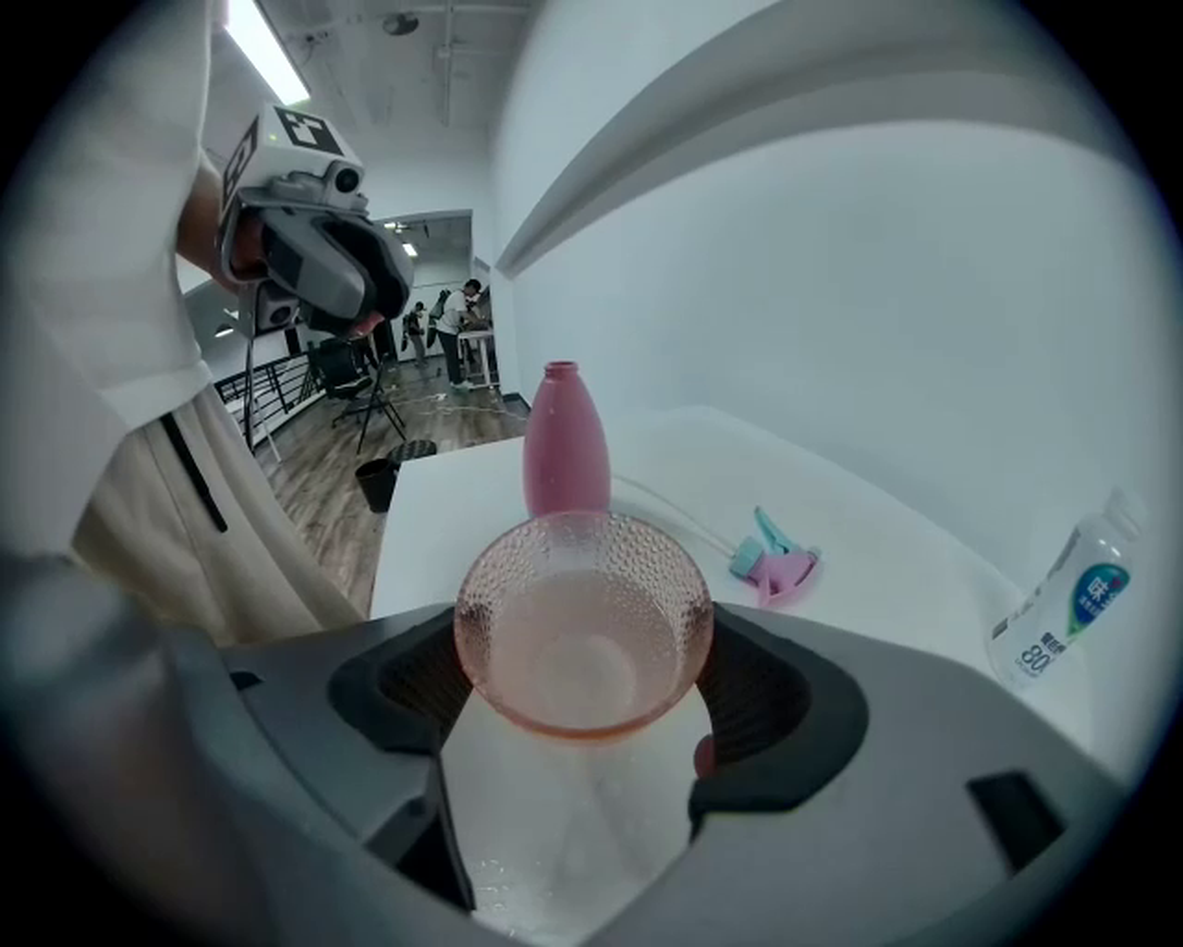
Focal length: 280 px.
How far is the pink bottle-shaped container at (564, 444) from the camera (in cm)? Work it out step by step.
Actual size ≈ 6.6 cm
Edge pixels: (525, 439), (605, 439)
Size in pixels = 605 - 525 = 80 px
Depth = focal length * actual size / size in pixels = 280 * 6.6 / 80 = 23.1 cm
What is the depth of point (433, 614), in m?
0.069
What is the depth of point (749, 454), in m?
0.397
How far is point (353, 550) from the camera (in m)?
1.225
